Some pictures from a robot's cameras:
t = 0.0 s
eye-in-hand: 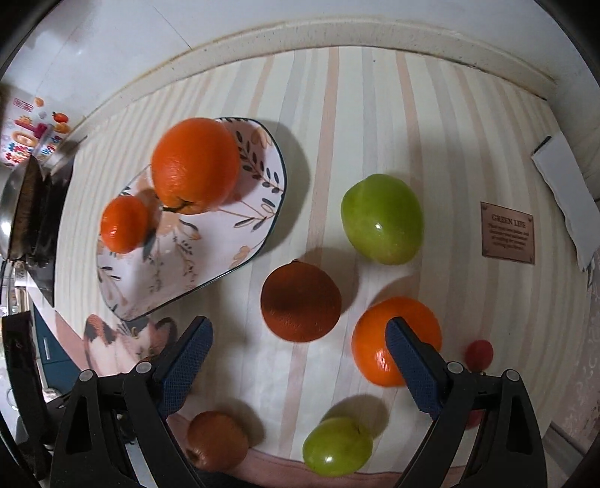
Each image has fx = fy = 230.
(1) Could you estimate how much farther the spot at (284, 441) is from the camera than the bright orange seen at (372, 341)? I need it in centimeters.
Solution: 4.1
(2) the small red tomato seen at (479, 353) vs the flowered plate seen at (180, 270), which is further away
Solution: flowered plate
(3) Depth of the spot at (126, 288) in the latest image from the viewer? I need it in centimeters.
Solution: 22.8
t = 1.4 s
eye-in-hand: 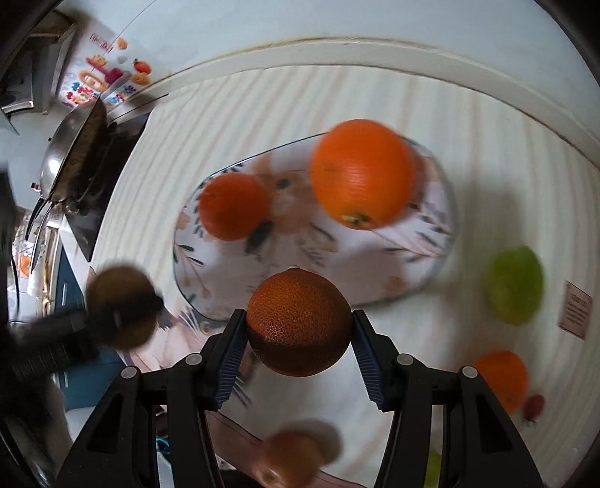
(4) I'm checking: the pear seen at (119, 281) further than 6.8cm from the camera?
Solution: yes
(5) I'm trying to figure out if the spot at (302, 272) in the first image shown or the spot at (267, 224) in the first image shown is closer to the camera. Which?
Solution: spot at (302, 272) in the first image shown
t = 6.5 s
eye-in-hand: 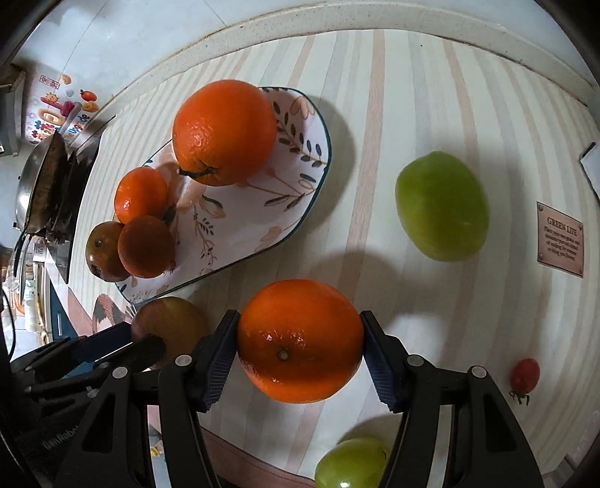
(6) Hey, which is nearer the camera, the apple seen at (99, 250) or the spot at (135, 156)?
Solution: apple seen at (99, 250)
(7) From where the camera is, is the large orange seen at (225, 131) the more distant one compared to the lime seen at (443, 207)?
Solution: yes
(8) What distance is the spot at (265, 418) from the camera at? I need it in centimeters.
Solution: 15.9
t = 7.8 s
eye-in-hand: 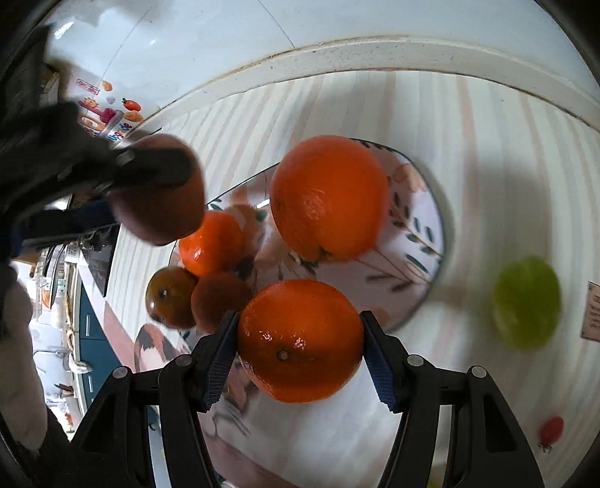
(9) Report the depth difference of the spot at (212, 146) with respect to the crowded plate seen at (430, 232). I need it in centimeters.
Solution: 17.6
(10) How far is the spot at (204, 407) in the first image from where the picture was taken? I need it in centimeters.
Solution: 19.9
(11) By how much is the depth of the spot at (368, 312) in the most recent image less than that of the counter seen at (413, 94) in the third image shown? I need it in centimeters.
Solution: 4.0
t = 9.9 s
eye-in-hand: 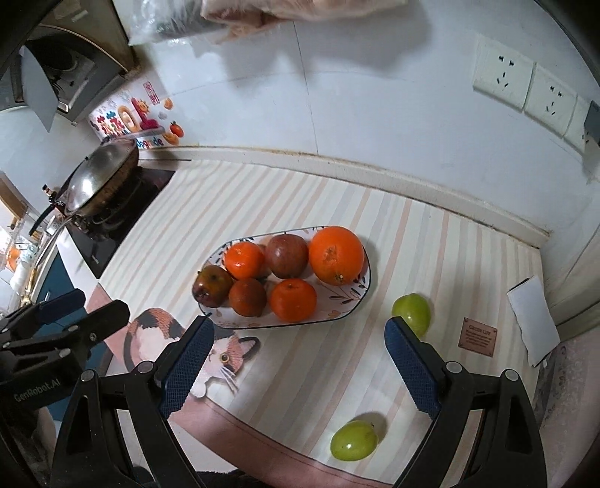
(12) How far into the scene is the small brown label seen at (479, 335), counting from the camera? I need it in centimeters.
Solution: 26.7
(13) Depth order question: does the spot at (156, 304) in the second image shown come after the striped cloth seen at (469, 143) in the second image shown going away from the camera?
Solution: no
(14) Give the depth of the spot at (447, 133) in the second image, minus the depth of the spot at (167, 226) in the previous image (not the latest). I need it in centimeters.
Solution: 8.0
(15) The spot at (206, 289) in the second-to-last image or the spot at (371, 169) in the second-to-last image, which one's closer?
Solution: spot at (371, 169) in the second-to-last image
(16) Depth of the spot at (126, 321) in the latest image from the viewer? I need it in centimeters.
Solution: 12.1
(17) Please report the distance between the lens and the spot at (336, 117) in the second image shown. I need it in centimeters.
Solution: 23.2
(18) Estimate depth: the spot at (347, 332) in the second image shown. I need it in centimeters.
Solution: 10.3
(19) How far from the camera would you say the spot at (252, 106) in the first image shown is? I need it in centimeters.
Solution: 22.1
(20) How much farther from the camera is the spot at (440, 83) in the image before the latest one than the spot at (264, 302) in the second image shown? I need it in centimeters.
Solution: 6.3
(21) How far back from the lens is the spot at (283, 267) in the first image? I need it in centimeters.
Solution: 15.4
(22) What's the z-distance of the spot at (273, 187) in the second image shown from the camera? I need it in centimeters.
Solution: 22.9
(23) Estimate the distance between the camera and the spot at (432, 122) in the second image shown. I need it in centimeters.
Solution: 19.2
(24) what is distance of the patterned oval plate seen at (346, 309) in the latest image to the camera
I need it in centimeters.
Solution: 31.2
